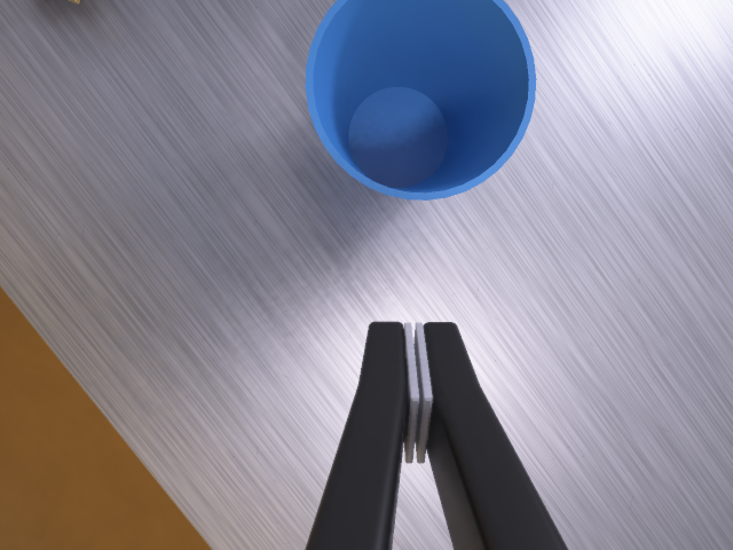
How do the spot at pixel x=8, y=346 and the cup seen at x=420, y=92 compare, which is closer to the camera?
the cup seen at x=420, y=92
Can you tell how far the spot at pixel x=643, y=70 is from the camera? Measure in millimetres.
280 mm
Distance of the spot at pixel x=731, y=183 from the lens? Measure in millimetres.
286 mm
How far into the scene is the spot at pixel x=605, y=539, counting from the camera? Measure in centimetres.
29.4 cm
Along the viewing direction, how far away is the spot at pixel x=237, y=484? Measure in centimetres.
28.4 cm
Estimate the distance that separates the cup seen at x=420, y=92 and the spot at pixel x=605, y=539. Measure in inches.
11.7 in
